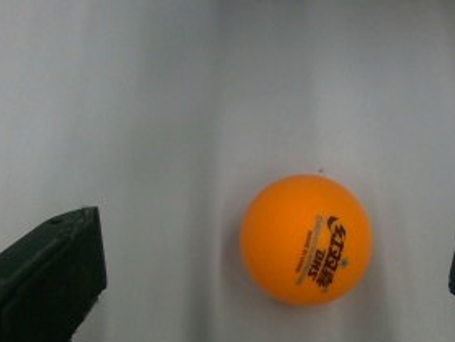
2 cm wide hole, the orange ball pass or not
Return JSON.
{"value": false}

